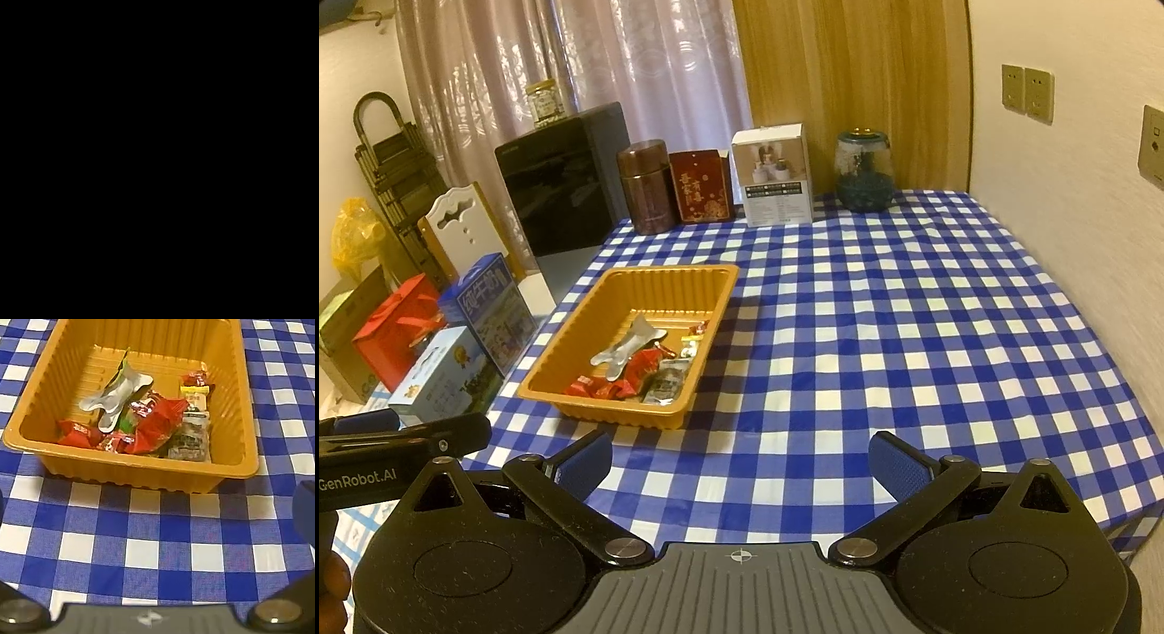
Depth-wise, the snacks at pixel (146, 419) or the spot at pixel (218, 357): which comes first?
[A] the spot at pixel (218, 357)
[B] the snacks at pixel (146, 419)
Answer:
B
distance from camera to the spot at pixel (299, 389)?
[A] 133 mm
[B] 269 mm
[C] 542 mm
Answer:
C
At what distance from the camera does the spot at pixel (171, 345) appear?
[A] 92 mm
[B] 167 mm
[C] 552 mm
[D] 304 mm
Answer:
C
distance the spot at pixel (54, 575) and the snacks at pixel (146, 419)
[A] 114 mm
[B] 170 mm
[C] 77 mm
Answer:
B
